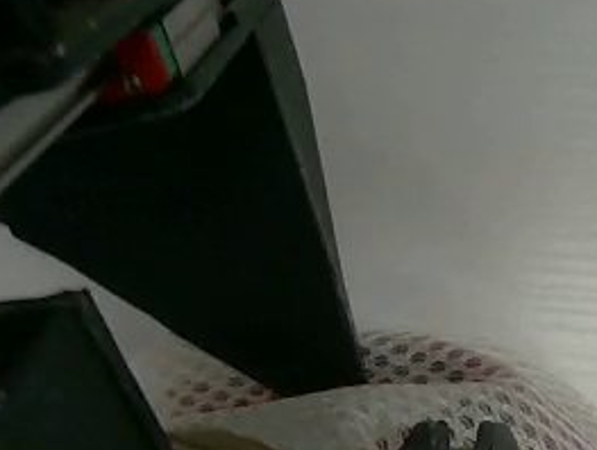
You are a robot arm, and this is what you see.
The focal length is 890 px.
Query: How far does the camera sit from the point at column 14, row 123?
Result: It's roughly 9.9cm from the lens.
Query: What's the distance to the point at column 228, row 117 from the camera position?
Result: Its depth is about 16.2cm.
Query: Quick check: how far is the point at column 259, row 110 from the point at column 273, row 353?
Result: About 5.3cm, straight-line.
